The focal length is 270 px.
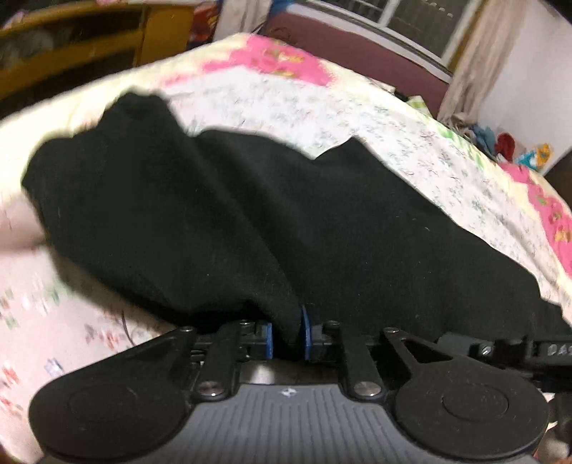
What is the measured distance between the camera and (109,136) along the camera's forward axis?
0.561ft

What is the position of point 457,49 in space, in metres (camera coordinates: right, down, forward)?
(1.490, -1.755, 1.501)

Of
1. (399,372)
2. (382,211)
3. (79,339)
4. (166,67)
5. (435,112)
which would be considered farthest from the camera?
(435,112)

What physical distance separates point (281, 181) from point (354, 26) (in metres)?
2.251

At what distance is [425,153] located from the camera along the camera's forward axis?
53.5cm

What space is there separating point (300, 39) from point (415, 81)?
0.964m

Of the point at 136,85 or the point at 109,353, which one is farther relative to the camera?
the point at 136,85

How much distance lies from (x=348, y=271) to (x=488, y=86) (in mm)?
2516

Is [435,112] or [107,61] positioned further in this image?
[435,112]

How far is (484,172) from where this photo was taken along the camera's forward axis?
613mm

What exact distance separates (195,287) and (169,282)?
0.014 metres

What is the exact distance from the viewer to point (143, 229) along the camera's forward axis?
14.0 centimetres

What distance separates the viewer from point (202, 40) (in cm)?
148.5

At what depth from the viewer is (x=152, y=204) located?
0.488 feet

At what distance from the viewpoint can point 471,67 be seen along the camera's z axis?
4.711 ft

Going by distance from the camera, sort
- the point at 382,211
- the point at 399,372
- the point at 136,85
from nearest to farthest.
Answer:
the point at 399,372, the point at 382,211, the point at 136,85

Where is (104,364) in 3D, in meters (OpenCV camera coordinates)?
(-0.054, 0.034, 0.060)

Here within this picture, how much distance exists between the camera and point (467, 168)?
0.596m

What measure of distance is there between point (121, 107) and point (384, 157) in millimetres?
394

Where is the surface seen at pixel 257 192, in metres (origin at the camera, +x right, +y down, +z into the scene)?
(-0.020, -0.037, 0.172)

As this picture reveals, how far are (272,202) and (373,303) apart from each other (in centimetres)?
9.1

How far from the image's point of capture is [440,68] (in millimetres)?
1612
